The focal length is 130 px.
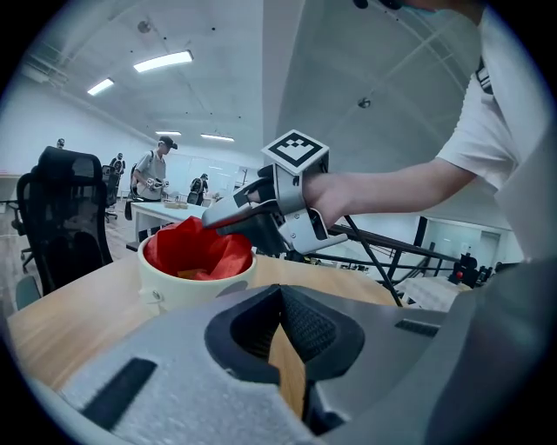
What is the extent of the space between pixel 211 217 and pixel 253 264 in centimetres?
8.9

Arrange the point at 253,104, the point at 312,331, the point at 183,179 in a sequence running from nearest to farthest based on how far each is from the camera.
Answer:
the point at 312,331, the point at 253,104, the point at 183,179

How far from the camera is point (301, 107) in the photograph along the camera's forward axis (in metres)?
2.438

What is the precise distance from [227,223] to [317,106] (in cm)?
344.6

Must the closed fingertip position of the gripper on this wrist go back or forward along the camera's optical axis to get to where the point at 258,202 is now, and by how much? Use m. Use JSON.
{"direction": "forward", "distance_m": 0.044}

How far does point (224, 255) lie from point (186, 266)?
0.273ft

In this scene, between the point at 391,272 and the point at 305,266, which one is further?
the point at 391,272

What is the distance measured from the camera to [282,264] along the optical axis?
663 mm

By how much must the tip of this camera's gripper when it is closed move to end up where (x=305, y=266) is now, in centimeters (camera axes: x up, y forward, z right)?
(-20.8, 60.1, 14.8)

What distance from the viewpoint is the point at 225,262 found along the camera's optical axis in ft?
0.643

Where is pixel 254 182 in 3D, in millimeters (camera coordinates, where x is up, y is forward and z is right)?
(46, 152, -28)

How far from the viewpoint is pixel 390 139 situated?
239.8 cm

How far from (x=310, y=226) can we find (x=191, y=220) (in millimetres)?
229

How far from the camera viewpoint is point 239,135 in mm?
4172

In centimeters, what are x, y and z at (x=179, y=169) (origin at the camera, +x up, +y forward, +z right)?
(202.4, 434.6, -393.7)

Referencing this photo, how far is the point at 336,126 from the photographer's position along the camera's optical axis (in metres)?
2.732

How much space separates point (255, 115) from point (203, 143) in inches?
103.21

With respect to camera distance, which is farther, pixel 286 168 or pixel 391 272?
pixel 391 272

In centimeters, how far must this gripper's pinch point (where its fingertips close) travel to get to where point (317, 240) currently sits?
5.3

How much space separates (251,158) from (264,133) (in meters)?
3.249

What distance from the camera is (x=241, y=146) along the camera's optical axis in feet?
14.853

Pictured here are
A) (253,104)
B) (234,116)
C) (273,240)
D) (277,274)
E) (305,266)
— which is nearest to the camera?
(273,240)

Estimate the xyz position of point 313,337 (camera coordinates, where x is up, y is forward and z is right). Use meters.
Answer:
(-0.069, 0.060, 0.021)

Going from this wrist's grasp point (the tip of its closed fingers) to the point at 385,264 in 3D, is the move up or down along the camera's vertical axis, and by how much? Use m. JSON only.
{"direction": "down", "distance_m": 0.370}

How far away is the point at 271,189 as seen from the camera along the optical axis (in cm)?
15.3

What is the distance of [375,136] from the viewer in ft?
8.292

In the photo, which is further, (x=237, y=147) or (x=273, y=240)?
(x=237, y=147)
